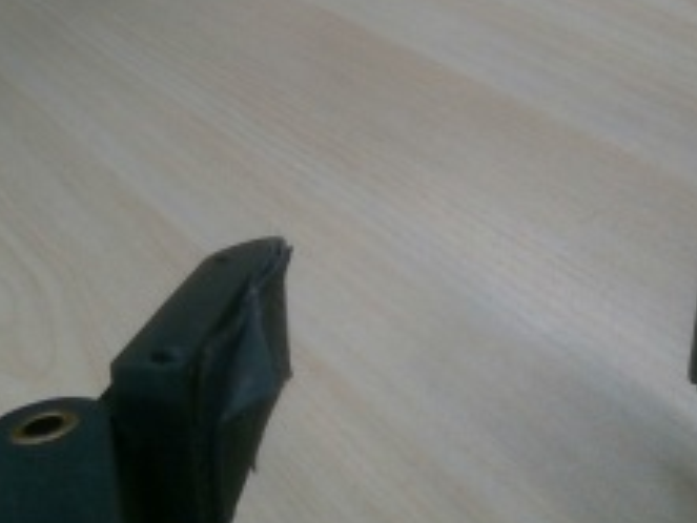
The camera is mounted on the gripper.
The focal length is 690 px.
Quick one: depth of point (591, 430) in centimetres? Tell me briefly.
12.8 centimeters, roughly.
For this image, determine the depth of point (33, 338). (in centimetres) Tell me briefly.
18.7 centimeters or so.
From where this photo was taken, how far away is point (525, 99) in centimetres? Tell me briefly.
17.2 centimeters from the camera.
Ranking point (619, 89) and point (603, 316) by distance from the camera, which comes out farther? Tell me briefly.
point (619, 89)
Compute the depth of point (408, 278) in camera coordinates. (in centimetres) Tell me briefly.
Point (408, 278) sits about 15.8 centimeters away.
